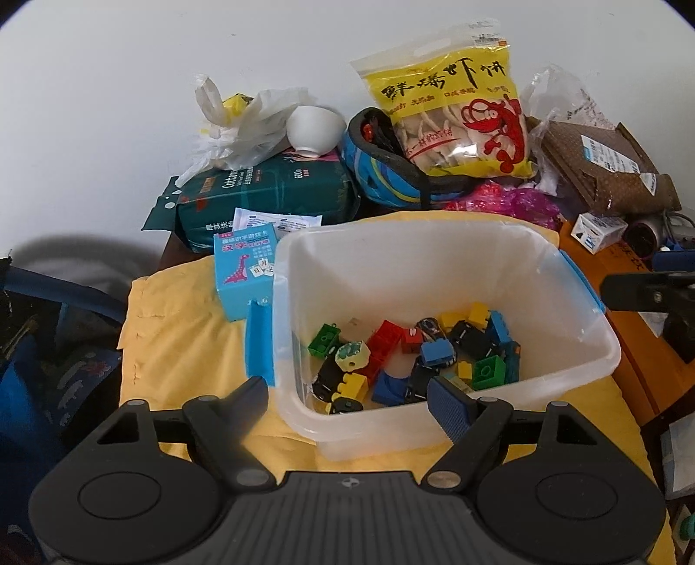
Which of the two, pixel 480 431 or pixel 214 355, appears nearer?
pixel 480 431

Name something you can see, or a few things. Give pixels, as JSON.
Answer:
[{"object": "clear plastic bin", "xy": [435, 261]}]

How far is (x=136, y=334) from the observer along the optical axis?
327mm

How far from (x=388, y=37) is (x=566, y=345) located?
53.4 cm

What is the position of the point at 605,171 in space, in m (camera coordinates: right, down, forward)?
(0.396, -0.209, 0.340)

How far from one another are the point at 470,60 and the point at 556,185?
252mm

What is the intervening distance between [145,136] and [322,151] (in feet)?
1.179

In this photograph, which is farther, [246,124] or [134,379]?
[246,124]

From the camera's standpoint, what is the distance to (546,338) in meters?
0.287

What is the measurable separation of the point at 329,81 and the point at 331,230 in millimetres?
381

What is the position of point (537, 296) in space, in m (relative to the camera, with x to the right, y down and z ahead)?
(0.204, -0.013, 0.301)

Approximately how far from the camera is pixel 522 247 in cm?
30.3

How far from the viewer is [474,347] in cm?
33.7

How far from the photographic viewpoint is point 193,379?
12.16 inches

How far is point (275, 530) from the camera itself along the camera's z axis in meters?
0.046

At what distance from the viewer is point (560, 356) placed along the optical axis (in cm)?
26.2

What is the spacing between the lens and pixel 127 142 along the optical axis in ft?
1.541

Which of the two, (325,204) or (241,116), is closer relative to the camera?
(241,116)
